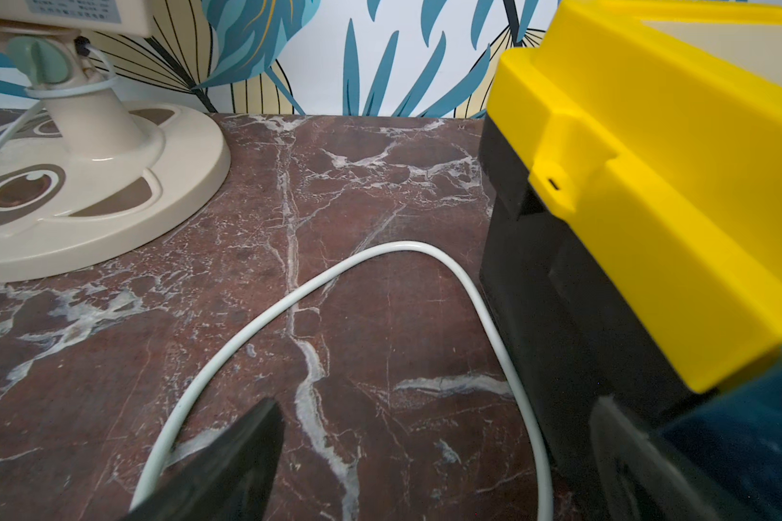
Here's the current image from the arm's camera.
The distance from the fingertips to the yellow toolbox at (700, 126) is 3.9in.
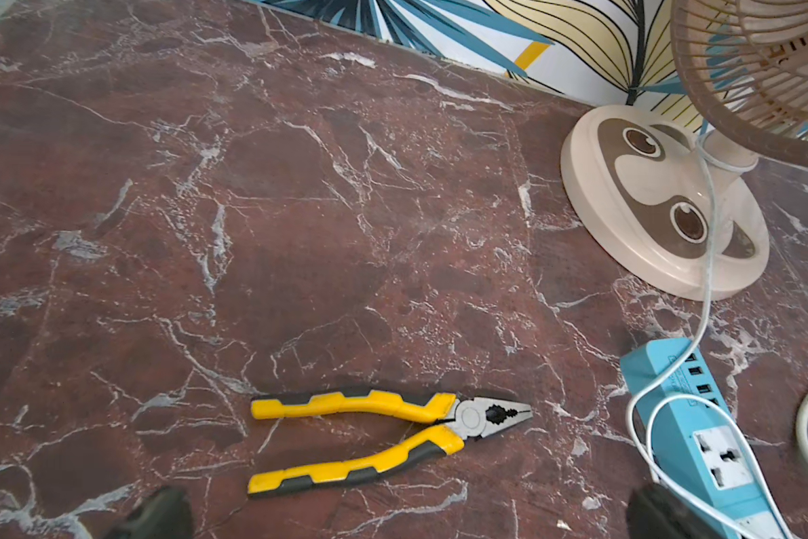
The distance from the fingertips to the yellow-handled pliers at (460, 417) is 7.9in.
